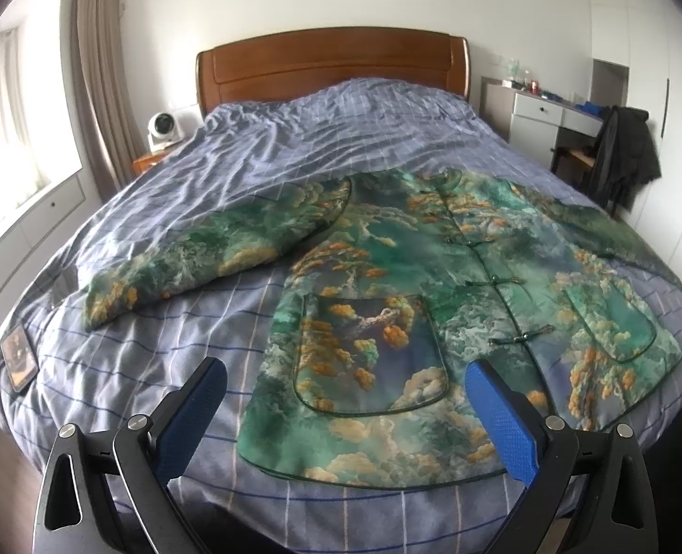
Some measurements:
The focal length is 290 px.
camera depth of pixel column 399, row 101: 51.7 inches
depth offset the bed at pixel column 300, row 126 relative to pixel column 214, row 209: 27.8 inches
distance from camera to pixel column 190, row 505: 6.8 inches
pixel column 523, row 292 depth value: 12.5 inches
